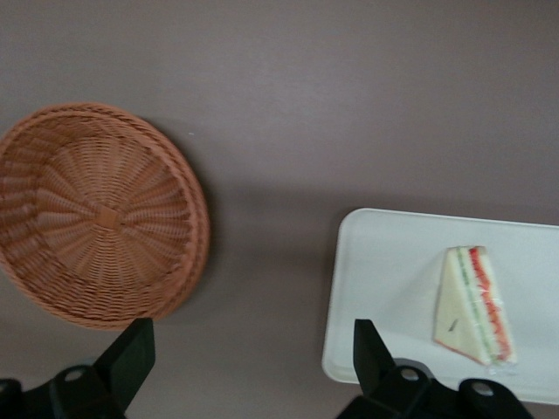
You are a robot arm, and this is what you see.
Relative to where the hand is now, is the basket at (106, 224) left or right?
Left.
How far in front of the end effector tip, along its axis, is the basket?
0.303 meters.
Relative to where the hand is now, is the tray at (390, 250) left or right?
Right.
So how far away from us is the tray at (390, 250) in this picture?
0.462 meters.
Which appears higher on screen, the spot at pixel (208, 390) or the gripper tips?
The gripper tips.
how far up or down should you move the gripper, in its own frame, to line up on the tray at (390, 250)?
Down 0.047 meters.
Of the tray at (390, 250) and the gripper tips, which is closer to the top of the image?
The tray at (390, 250).
